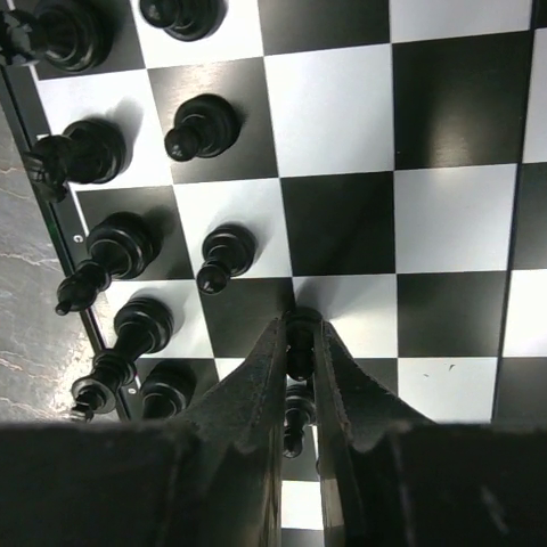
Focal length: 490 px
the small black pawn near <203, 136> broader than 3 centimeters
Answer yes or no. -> No.
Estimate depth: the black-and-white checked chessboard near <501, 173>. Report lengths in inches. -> About 5.1 inches.
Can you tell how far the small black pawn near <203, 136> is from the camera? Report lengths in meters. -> About 0.123 meters.
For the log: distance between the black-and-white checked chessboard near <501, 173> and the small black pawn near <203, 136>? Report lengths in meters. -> About 0.078 meters.
